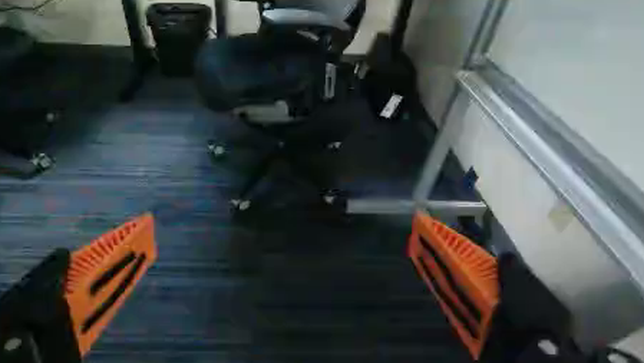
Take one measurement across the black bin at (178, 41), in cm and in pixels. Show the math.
Real size ≈ 43.0 cm
Endpoints: (178, 3), (178, 75)
Size in pixels = 75 − 3 = 72 px
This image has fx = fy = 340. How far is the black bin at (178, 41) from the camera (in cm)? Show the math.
Depth = focal length × real size / size in pixels = 340 × 43.0 / 72 = 203.1 cm
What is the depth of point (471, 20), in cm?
148.0
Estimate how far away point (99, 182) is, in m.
1.448
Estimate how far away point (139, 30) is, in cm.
215.8
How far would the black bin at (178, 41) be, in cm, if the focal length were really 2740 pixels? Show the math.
Depth = focal length × real size / size in pixels = 2740 × 43.0 / 72 = 1636.4 cm
